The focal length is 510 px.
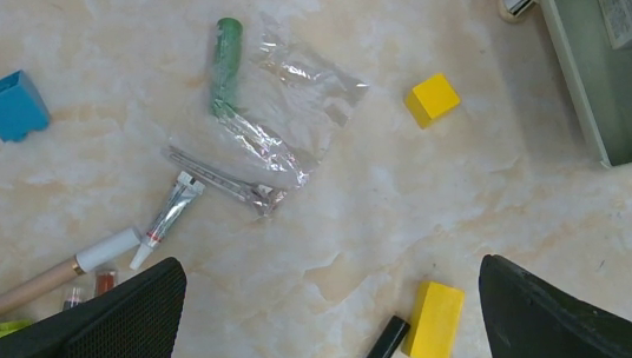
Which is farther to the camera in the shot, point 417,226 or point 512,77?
point 512,77

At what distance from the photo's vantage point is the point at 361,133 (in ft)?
1.19

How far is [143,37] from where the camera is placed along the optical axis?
1.216 feet

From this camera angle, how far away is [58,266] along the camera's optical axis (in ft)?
1.06

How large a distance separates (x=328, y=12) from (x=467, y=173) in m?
0.16

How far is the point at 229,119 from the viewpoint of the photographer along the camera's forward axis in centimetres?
35.8

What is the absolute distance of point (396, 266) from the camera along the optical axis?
1.132 feet

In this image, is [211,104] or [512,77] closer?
[211,104]

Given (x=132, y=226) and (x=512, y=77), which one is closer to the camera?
(x=132, y=226)

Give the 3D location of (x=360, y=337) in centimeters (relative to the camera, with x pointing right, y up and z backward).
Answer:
(2.9, -10.6, -33.4)

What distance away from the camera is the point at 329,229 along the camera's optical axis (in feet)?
1.14

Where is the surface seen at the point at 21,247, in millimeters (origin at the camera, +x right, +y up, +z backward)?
(-193, -45, -336)

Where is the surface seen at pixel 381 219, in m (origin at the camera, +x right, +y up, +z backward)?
(0.045, -0.028, -0.351)

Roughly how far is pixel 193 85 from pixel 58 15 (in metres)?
0.11

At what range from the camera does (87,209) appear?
343mm

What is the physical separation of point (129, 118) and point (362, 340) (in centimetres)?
22.0

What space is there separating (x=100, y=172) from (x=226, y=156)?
0.280 feet

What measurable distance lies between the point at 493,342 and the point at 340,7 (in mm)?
304

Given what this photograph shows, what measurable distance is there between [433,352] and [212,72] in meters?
0.24

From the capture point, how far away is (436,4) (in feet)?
1.27

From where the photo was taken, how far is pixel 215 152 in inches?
13.95
